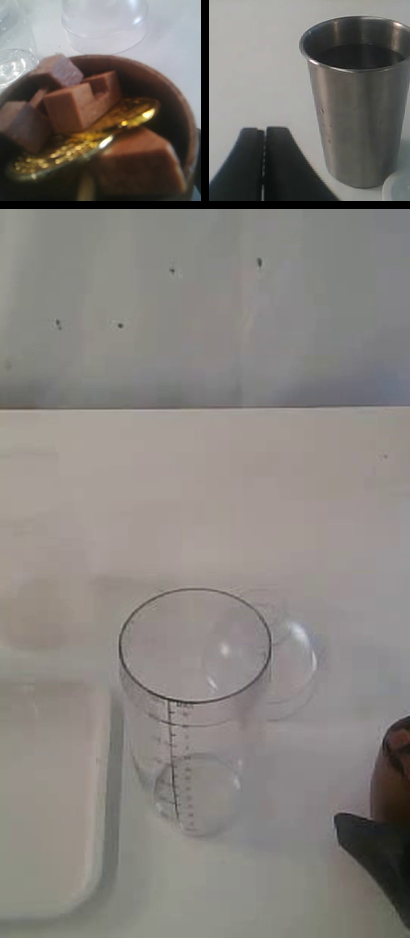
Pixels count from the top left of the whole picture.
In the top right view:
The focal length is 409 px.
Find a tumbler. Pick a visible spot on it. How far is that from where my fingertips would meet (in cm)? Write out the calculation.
Where the fingertips would meet: at (262, 150), depth ≈ 12.0 cm
Tumbler: at (360, 101), depth ≈ 29.3 cm
Forward = object depth − fingertip depth = 29.3 − 12.0 = 17.3 cm
Right of the fingertips ≈ 7.2 cm
Down from the fingertips ≈ 1.1 cm
Distance = √(forward² + right² + down²) = √(17.3² + 7.2² + 1.1²) = 18.8 cm
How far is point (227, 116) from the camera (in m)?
0.453
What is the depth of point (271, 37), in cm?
61.2
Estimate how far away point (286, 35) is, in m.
0.612
